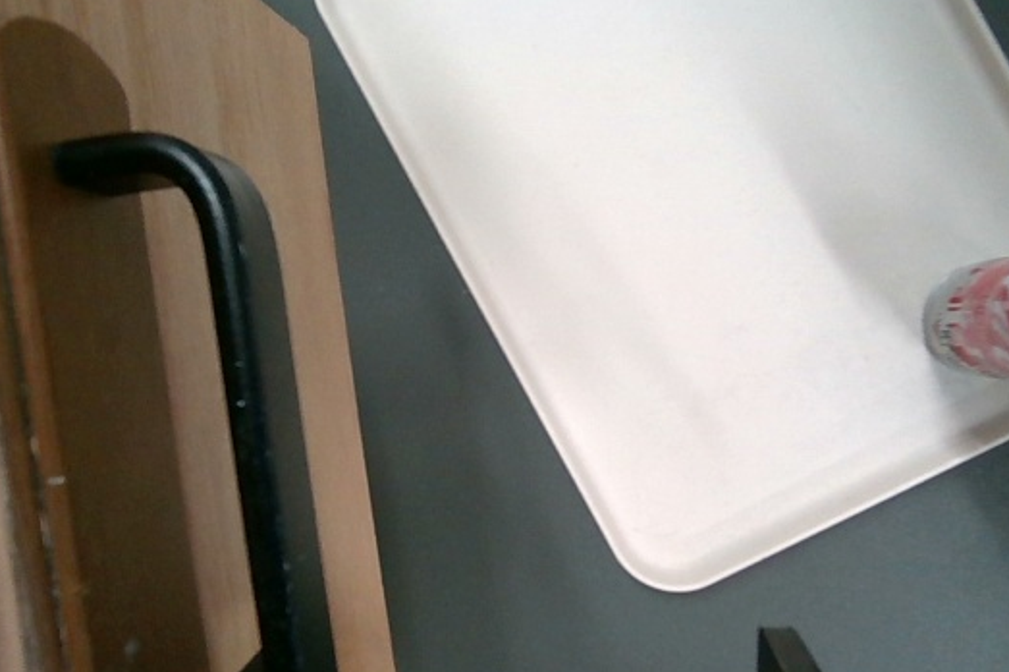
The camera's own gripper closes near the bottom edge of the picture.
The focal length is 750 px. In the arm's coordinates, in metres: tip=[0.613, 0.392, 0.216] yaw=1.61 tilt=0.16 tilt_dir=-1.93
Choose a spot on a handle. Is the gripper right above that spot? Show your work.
Handle: at (261, 479)
Spot straight below the gripper: (629, 457)
Offset right in the picture ≈ -0.034 m
Offset up in the picture ≈ 0.041 m, after correcting for the viewing angle (in raw pixels, the point is below the landing spot)
Picture right, in the arm's axes = (cos(yaw), sin(yaw)) = (cos(1.61), sin(1.61)) = (-0.039, 0.999)
Picture up, in the arm's axes = (-sin(yaw), cos(yaw)) = (-0.999, -0.039)
Move = offset right · picture right + offset up · picture up = -0.034 · (-0.039, 0.999) + 0.041 · (-0.999, -0.039) = (-0.040, -0.036) m
New position = tip + move = (0.613, 0.392) + (-0.040, -0.036) = (0.573, 0.356) m
Length of the move = √((-0.040)² + (-0.036)²) = 0.054 m
Lined up (within 0.02 m)? 0.054 ≥ 0.02, so no
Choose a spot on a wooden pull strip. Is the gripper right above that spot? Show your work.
Wooden pull strip: at (49, 402)
Spot straight below the gripper: (629, 457)
Offset right in the picture ≈ -0.070 m
Offset up in the picture ≈ 0.055 m
Picture right, in the arm's axes = (cos(yaw), sin(yaw)) = (cos(1.61), sin(1.61)) = (-0.039, 0.999)
Picture up, in the arm's axes = (-sin(yaw), cos(yaw)) = (-0.999, -0.039)
Move = offset right · picture right + offset up · picture up = -0.070 · (-0.039, 0.999) + 0.055 · (-0.999, -0.039) = (-0.052, -0.072) m
New position = tip + move = (0.613, 0.392) + (-0.052, -0.072) = (0.561, 0.320) m
Length of the move = √((-0.052)² + (-0.072)²) = 0.089 m
Lined up (within 0.02 m)? 0.089 ≥ 0.02, so no
